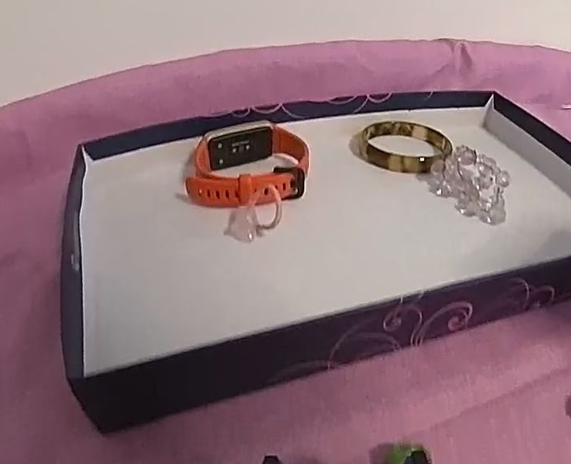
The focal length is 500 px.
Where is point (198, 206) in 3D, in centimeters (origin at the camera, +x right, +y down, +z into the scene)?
(-4.7, -1.5, 27.0)

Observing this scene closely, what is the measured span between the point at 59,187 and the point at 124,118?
79 mm

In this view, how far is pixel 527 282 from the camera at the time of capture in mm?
187

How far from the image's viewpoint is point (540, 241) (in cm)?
24.7

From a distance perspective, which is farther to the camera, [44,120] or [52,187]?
[44,120]

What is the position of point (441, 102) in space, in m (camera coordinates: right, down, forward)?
(0.111, -0.099, 0.347)

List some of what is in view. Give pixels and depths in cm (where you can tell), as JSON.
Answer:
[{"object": "tortoiseshell bangle", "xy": [403, 144]}, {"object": "clear bead bracelet", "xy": [468, 186]}, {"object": "dark blue box tray", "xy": [362, 337], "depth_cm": 17.3}, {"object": "orange watch", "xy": [245, 164]}, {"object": "clear pink ring", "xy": [258, 225]}]

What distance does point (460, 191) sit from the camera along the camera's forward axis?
10.88 inches

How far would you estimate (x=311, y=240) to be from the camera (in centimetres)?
24.5

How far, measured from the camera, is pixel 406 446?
0.482 ft

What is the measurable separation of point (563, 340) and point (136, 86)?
32.9 centimetres

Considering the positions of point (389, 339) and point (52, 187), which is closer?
point (389, 339)

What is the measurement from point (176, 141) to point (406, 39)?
0.248 m

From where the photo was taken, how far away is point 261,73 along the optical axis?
1.258 ft

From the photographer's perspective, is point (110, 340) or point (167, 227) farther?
point (167, 227)

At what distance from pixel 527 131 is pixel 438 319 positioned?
21.3cm

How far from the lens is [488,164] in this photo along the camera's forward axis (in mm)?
276

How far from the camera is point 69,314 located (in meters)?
0.170
